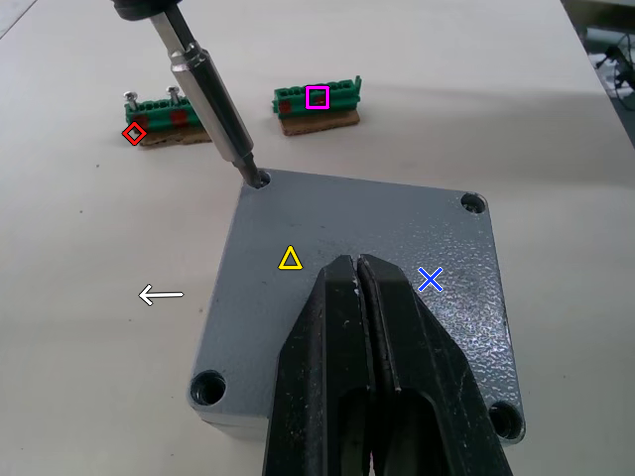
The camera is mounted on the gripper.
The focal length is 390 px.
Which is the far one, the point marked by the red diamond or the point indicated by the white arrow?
The point marked by the red diamond
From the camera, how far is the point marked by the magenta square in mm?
199 millimeters
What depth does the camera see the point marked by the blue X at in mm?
105 millimeters
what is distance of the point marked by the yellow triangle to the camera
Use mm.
105 millimeters
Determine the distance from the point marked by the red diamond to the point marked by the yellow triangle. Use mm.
140 millimeters
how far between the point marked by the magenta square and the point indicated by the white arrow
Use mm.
126 millimeters
